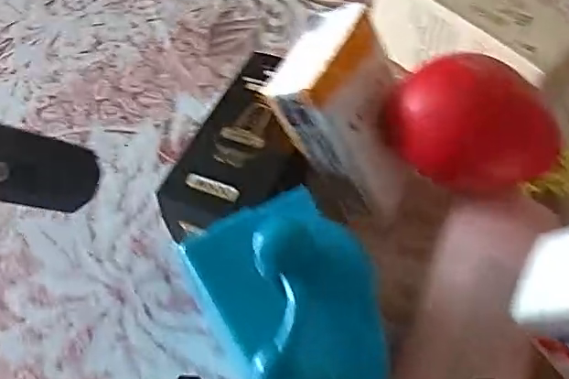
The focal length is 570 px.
Depth of the red apple from the viewer? In cm, please. Just the number.
18.3
I need the width of the red apple. In cm, please. Just the number.
5.8
